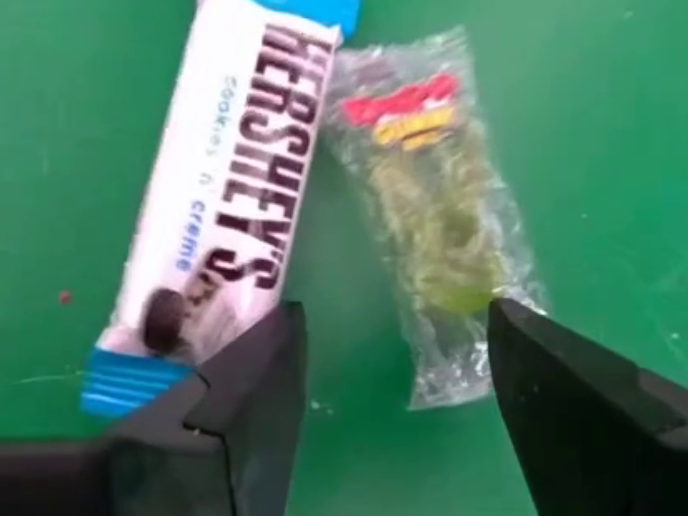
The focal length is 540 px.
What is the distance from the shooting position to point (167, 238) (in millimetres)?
101

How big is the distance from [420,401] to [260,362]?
51mm

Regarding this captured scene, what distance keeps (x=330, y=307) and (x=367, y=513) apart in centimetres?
4.3

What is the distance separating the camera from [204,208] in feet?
0.336

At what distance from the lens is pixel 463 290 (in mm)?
116

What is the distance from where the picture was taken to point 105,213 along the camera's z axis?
0.342ft

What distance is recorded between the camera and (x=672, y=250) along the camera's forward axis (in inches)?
5.23

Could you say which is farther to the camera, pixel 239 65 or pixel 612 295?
pixel 612 295

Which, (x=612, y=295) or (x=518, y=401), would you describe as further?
(x=612, y=295)

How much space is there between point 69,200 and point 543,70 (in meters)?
0.109

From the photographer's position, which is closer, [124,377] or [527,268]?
[124,377]

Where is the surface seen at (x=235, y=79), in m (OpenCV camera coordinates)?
(-0.021, -0.035, 0.104)

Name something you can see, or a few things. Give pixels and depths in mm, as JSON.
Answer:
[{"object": "green mat", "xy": [675, 94], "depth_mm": 136}]

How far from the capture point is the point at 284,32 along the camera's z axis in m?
0.107

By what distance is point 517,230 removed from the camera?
0.123m

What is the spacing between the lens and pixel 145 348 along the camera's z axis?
99 millimetres

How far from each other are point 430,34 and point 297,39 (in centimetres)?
3.3

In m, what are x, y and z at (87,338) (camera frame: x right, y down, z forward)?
(-0.049, 0.015, 0.102)
